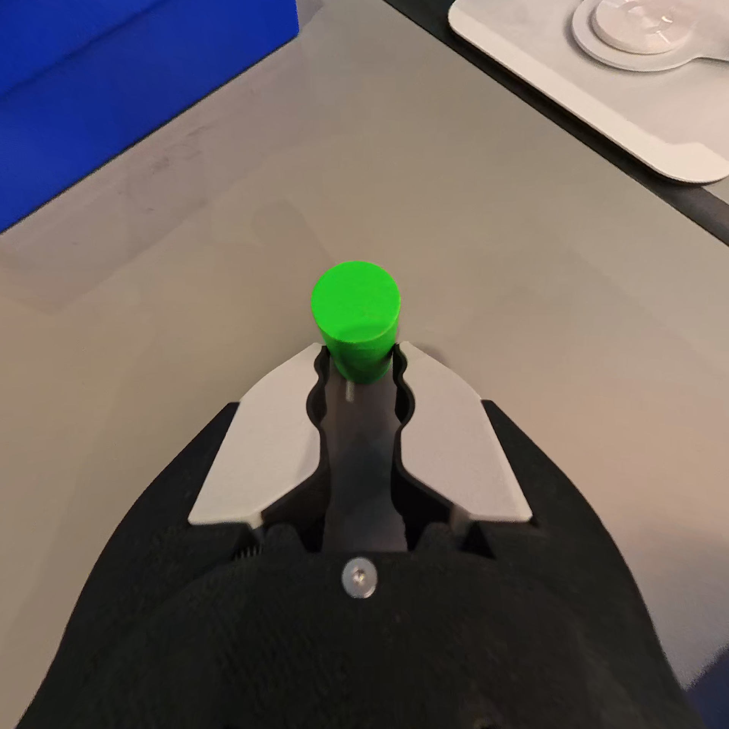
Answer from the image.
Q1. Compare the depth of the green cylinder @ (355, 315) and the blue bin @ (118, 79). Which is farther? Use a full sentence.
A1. Depth comparison of the green cylinder @ (355, 315) and the blue bin @ (118, 79): the farther is the blue bin.

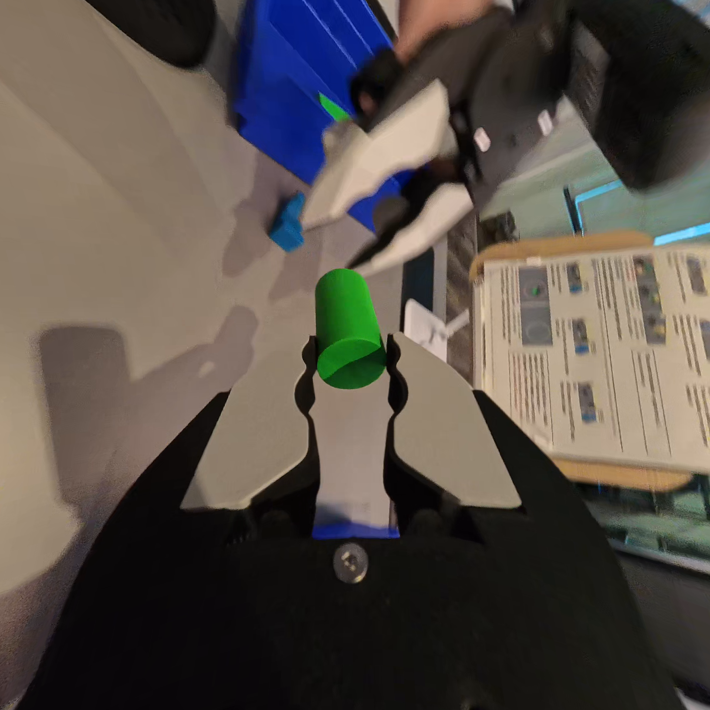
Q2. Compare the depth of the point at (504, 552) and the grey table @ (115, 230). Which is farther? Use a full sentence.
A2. Depth comparison of the point at (504, 552) and the grey table @ (115, 230): the farther is the grey table @ (115, 230).

